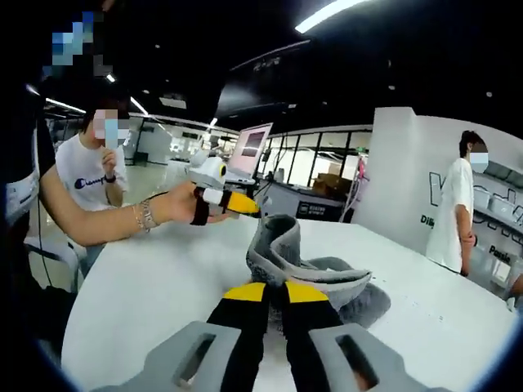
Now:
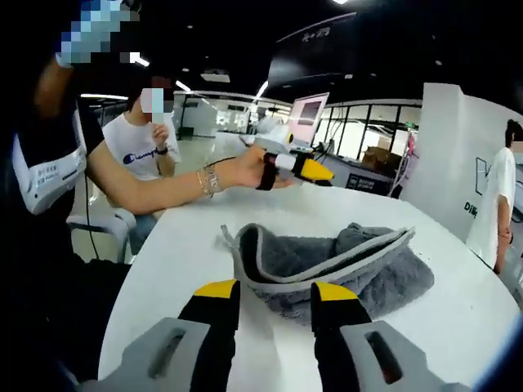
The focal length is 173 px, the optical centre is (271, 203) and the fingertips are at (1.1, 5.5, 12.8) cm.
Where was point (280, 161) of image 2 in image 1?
[208, 195]
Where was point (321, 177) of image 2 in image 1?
[251, 210]
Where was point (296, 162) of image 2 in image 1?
[223, 197]
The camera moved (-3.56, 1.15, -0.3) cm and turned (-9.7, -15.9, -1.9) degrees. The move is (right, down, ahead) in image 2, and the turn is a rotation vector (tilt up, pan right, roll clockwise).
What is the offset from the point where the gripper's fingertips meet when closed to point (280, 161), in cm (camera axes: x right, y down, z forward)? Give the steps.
In image 1: (208, 195)
Lens distortion: too large to triangulate
Estimated depth ≈ 28.1 cm
Right of the camera ≈ 1.5 cm
Down from the camera ≈ -7.1 cm
Offset = (right, down, depth) - fingertips = (1.5, -7.1, 28.1) - (1.1, 5.5, 12.8) = (0.4, -12.6, 15.3) cm
Between the fingers? no
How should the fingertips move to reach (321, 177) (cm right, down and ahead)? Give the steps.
In image 1: (251, 210)
Lens distortion: too large to triangulate
Estimated depth ≈ 25.5 cm
Right of the camera ≈ 7.7 cm
Down from the camera ≈ -4.0 cm
Offset = (right, down, depth) - fingertips = (7.7, -4.0, 25.5) - (1.1, 5.5, 12.8) = (6.6, -9.5, 12.7) cm
Between the fingers? no
